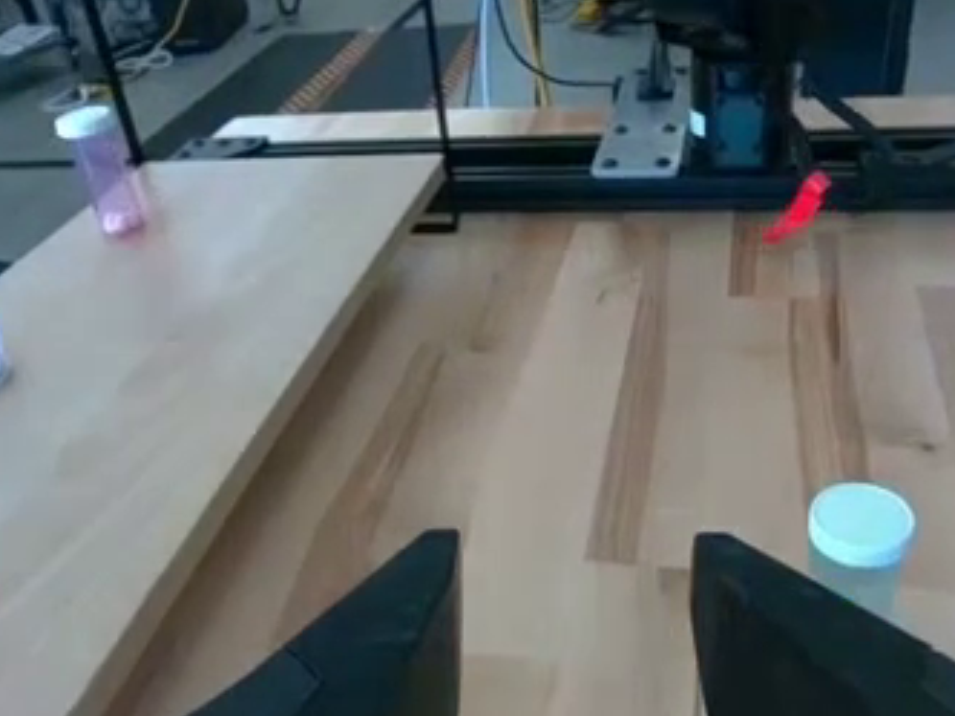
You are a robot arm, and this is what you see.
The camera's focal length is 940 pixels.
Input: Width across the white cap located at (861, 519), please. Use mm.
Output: 26 millimetres
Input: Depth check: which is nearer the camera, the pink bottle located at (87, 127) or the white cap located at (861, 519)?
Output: the white cap
